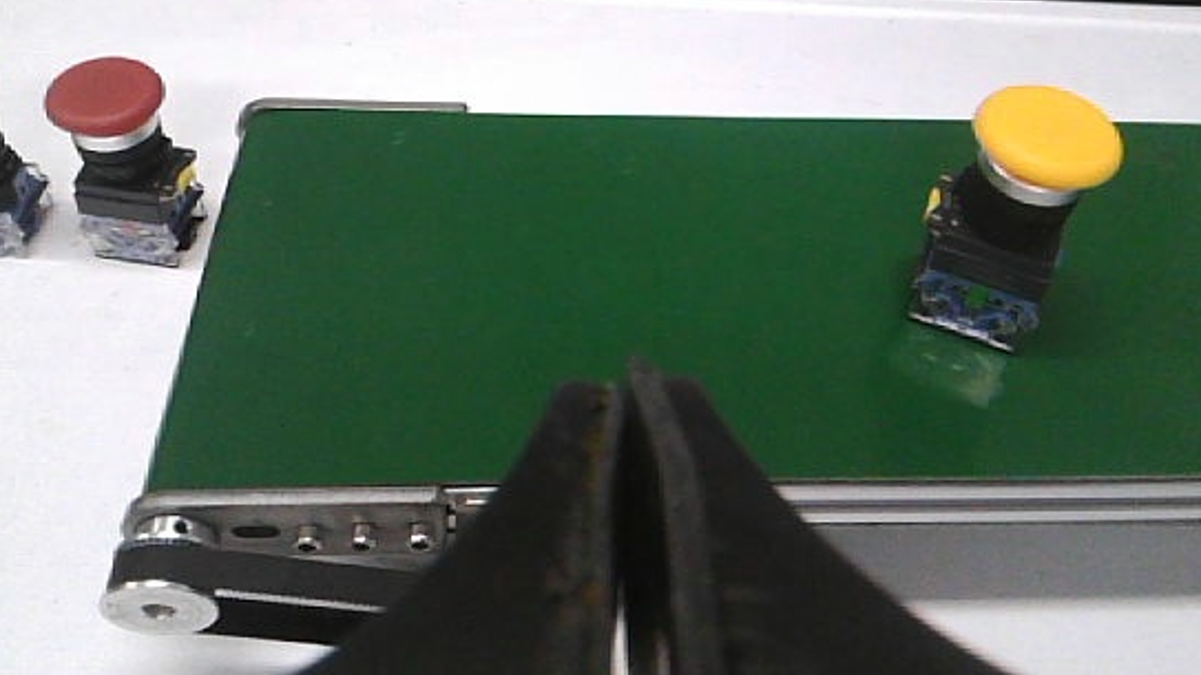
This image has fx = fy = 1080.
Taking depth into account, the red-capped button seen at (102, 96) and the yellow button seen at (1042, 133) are 12.0 inches apart.
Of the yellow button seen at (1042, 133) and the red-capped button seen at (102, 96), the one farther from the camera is the red-capped button.
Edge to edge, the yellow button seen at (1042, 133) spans 1.5 inches.
